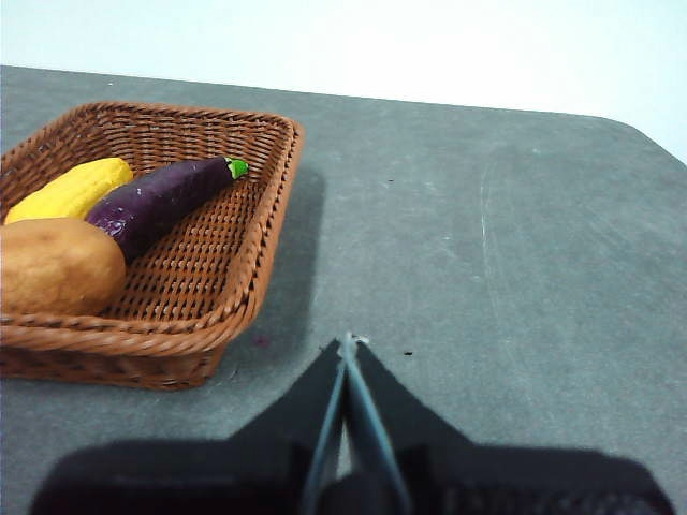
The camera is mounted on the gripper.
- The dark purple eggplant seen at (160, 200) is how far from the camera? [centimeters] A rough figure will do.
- 33 cm
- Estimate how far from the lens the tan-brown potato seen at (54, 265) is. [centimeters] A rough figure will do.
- 24 cm
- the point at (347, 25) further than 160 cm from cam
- no
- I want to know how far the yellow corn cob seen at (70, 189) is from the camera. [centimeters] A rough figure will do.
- 32 cm
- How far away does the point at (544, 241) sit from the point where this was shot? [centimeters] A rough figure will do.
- 42 cm
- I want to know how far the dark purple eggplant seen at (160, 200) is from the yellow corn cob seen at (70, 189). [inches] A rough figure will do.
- 2 in
